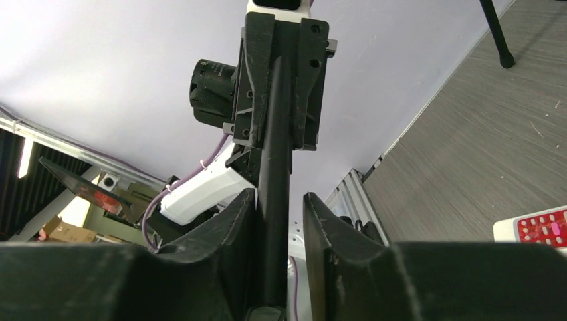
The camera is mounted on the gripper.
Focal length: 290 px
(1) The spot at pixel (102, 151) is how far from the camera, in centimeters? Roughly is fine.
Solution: around 76 centimeters
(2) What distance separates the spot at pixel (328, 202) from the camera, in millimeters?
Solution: around 853 millimeters
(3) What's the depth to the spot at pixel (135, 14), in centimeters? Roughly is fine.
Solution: around 60 centimeters
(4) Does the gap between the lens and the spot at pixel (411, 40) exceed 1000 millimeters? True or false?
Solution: false
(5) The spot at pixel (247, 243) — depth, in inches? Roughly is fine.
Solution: around 4 inches
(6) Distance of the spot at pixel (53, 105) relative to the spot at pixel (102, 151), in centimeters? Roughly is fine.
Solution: around 15 centimeters
